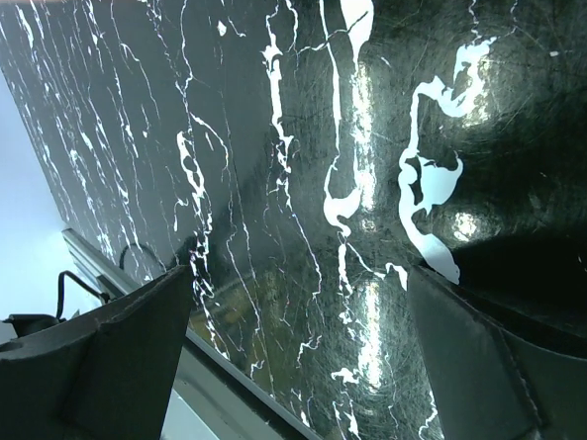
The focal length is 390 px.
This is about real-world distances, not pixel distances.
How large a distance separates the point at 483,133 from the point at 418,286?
0.185 ft

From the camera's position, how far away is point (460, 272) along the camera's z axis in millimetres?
134

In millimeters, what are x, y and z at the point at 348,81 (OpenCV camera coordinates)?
(20, -50, 140)

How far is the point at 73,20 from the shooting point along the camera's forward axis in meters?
0.313

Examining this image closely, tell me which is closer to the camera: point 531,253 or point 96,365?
point 96,365

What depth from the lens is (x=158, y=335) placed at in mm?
115

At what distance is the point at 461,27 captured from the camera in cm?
10.6

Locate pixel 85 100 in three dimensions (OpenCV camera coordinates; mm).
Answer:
(-193, -111, 364)

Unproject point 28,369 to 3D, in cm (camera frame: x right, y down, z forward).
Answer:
(-4.2, 2.4, 6.1)

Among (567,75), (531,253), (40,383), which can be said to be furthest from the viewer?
(531,253)

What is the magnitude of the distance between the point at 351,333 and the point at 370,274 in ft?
0.140

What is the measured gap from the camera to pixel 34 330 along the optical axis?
46.6cm

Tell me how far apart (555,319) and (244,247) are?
0.170m

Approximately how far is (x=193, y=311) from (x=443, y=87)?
0.307 m

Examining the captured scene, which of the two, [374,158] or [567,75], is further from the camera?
[374,158]

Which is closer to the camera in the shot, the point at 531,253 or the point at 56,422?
the point at 56,422

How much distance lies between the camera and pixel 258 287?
0.248 meters

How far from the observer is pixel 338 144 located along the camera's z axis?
155 millimetres

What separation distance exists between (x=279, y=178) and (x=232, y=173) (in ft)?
0.136

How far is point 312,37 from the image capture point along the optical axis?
0.145 m

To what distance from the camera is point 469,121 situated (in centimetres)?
11.4

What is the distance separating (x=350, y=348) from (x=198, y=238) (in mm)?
146

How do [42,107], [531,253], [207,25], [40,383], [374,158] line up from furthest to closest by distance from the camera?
1. [42,107]
2. [207,25]
3. [374,158]
4. [531,253]
5. [40,383]
